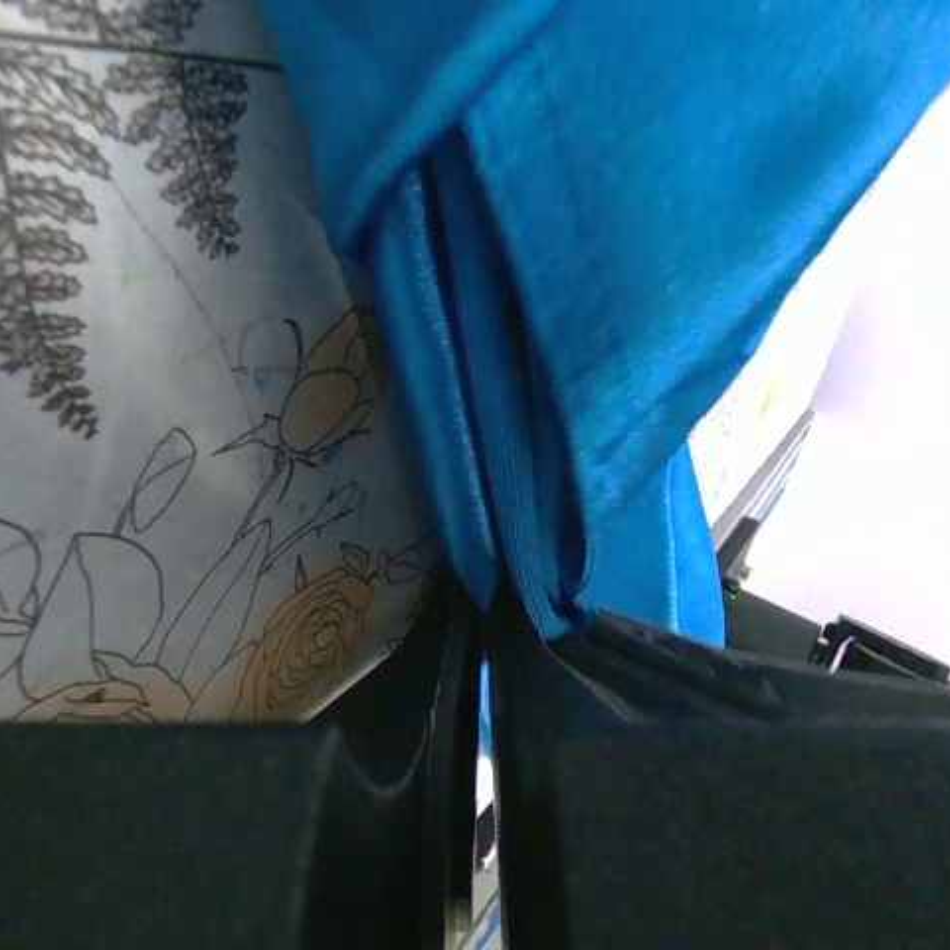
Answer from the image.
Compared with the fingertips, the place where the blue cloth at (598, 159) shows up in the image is higher.
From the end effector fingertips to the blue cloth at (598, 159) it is 8.8 centimetres.
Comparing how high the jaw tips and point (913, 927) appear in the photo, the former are higher.
